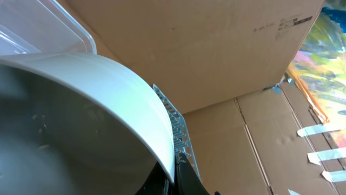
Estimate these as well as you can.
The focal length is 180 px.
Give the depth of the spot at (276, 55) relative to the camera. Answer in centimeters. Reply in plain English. It's about 89 cm away.
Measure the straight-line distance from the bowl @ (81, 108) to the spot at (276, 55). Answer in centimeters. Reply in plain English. Roughly 99 cm in a straight line.
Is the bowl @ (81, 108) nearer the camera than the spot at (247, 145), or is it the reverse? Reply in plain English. That's the bowl @ (81, 108).
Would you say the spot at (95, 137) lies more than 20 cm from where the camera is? No.
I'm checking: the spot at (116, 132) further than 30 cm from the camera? No.
